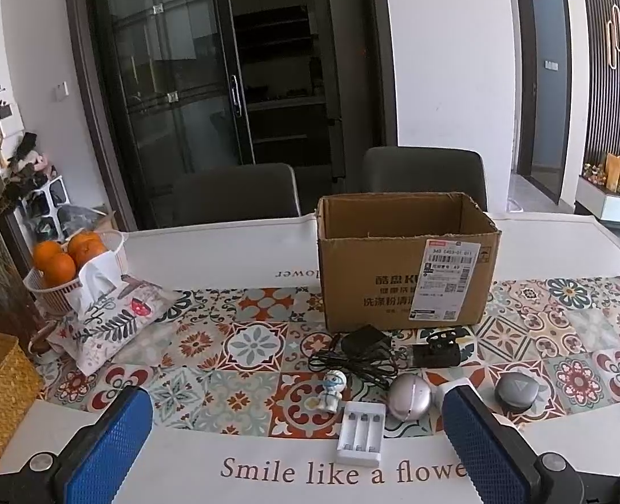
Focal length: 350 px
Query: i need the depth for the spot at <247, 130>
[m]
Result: 1.693 m
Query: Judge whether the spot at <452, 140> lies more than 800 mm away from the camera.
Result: yes
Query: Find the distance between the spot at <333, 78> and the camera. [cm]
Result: 167.7 cm
